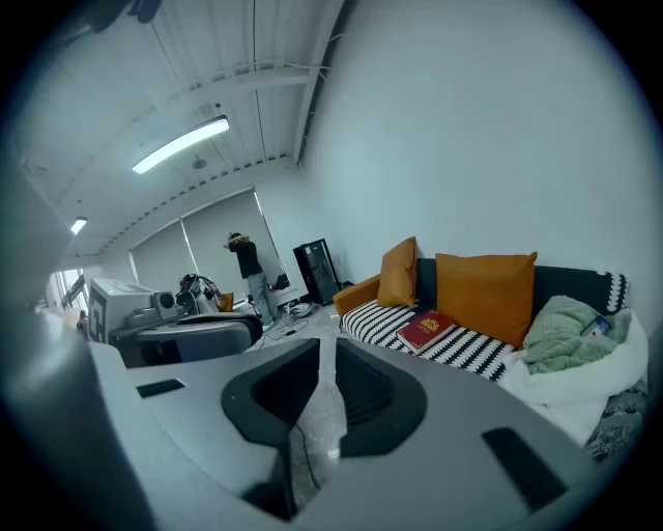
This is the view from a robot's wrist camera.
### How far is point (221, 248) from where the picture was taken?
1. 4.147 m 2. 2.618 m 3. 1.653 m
2.

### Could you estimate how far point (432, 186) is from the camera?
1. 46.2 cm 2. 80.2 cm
2.

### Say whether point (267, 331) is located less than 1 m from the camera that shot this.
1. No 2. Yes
1.

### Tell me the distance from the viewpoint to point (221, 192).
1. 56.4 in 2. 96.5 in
2.

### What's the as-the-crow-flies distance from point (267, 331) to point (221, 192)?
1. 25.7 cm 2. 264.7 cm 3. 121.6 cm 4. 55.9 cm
2.

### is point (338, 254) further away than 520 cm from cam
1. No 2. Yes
1.

